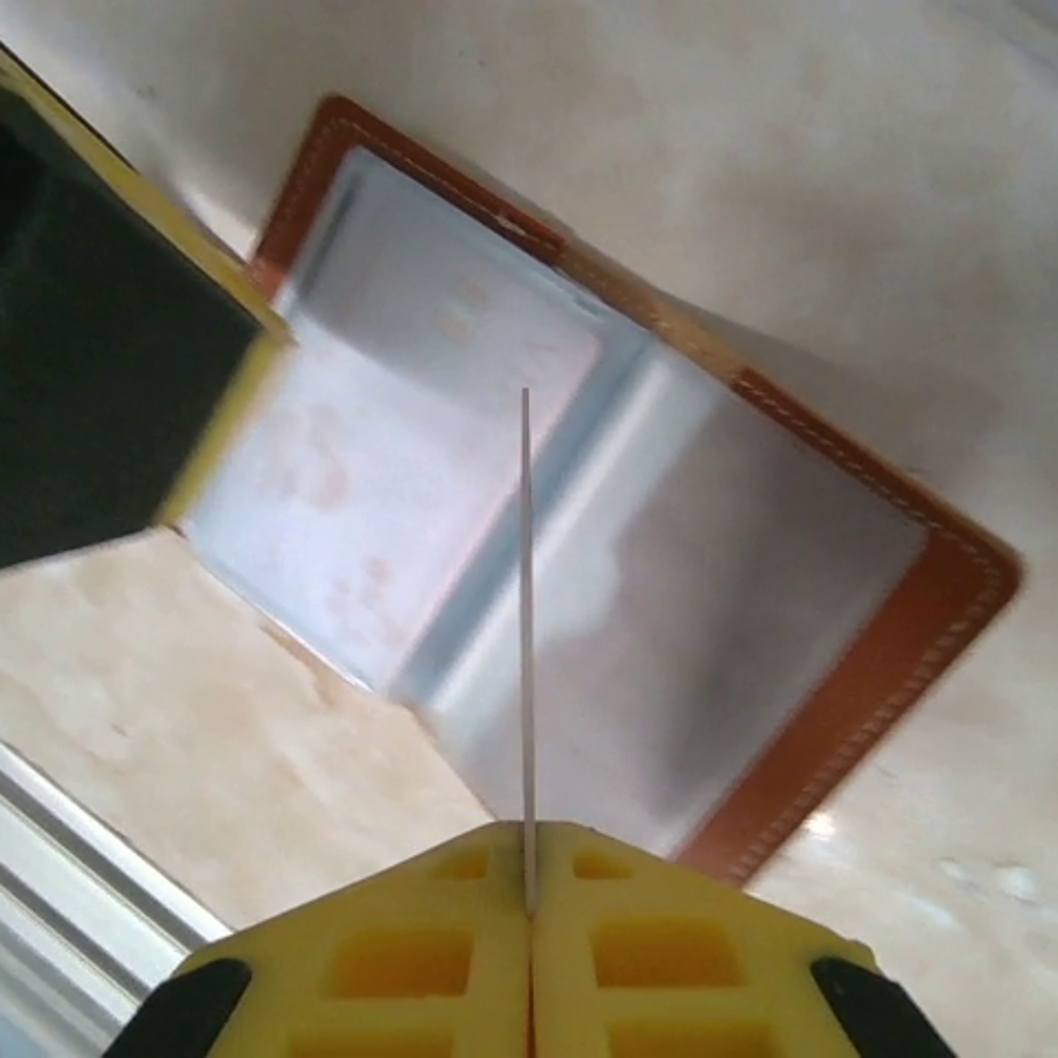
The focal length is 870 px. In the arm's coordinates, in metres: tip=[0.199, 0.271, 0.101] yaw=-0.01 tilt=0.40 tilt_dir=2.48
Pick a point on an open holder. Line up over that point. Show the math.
Open holder: at (706, 574)
Spot straight below the gripper: (652, 657)
Error right in the image ~ 0.009 m
Error up in the image ~ 0.016 m
Image right, in the arm's axes = (cos(yaw), sin(yaw)) = (cos(-0.01), sin(-0.01)) = (1.000, -0.010)
Image up, in the arm's axes = (-sin(yaw), cos(yaw)) = (0.010, 1.000)
Move = error right * image right + error up * image up = 0.009 * (1.000, -0.010) + 0.016 * (0.010, 1.000) = (0.009, 0.016) m
New position = tip + move = (0.199, 0.271) + (0.009, 0.016) = (0.208, 0.287) m
Length of the move = sqrt(0.009**2 + 0.016**2) = 0.018 m
Lined up to begin with (within 0.02 m)? 0.018 < 0.02, so yes
